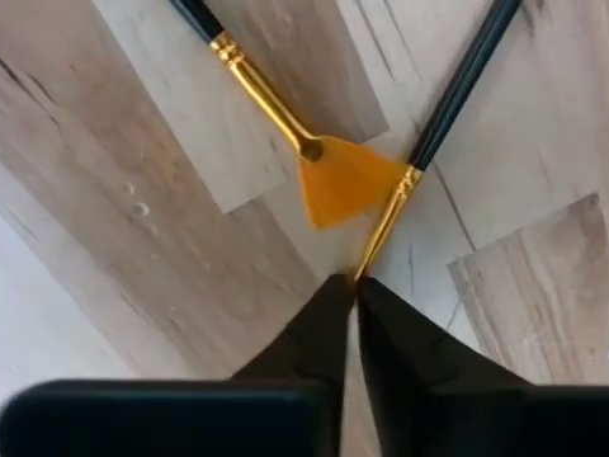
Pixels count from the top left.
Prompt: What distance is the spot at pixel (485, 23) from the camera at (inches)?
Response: 3 inches

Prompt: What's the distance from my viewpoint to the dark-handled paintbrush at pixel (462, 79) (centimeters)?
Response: 8 centimeters

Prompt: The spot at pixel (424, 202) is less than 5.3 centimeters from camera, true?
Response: no

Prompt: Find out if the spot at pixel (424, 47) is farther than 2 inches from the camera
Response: yes

